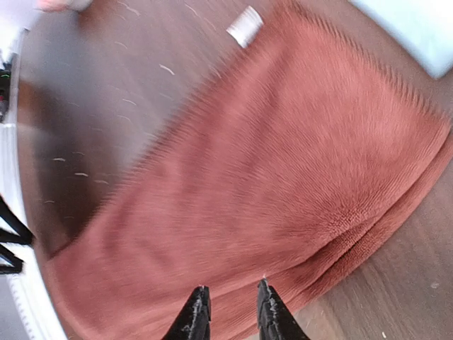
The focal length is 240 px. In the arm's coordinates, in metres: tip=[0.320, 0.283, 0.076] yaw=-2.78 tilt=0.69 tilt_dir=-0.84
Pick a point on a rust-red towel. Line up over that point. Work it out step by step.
Rust-red towel: at (294, 163)
Going straight down, the gripper lands at: (259, 270)
Error right in the picture ≈ 0.026 m
Error up in the picture ≈ 0.069 m
Picture right, in the arm's axes = (cos(yaw), sin(yaw)) = (cos(-2.78), sin(-2.78)) = (-0.935, -0.354)
Picture up, in the arm's axes = (-sin(yaw), cos(yaw)) = (0.354, -0.935)
Move = error right × picture right + error up × picture up = 0.026 × (-0.935, -0.354) + 0.069 × (0.354, -0.935) = (0.000, -0.074) m
Target = tip + move = (0.320, 0.283) + (0.000, -0.074) = (0.320, 0.209) m
Distance to move = √(0.000² + (-0.074)²) = 0.074 m
Lined up to begin with (within 0.02 m)? 0.074 ≥ 0.02, so no
